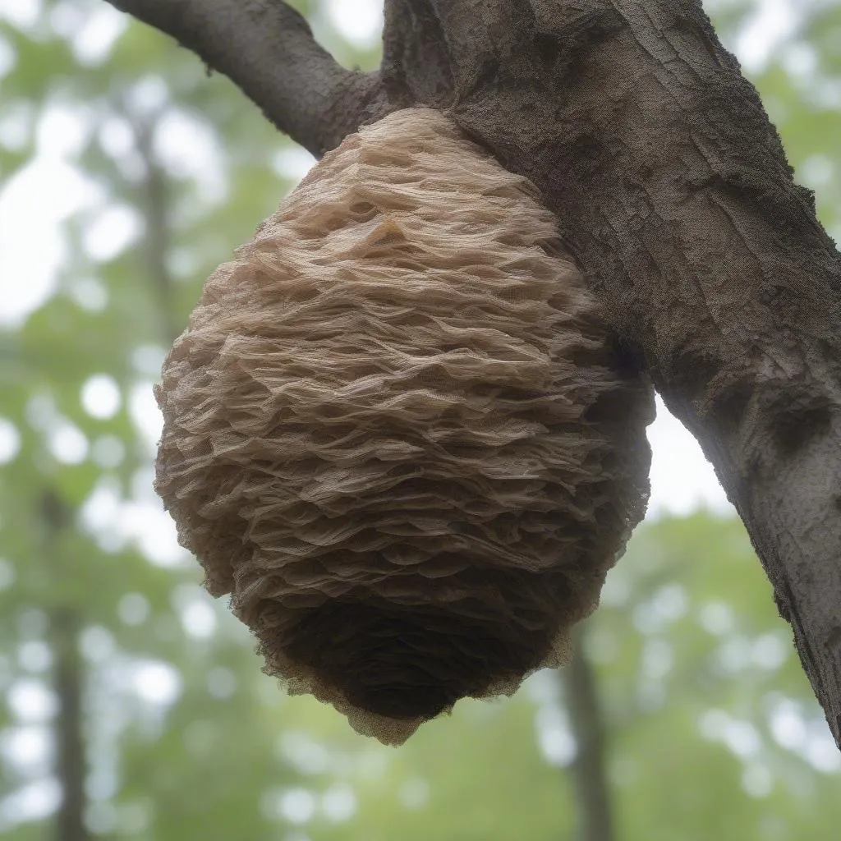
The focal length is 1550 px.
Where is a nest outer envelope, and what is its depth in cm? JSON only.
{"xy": [403, 431], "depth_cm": 105.1}
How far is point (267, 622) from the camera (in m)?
1.119
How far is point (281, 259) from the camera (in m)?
1.130
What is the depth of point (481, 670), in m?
1.150
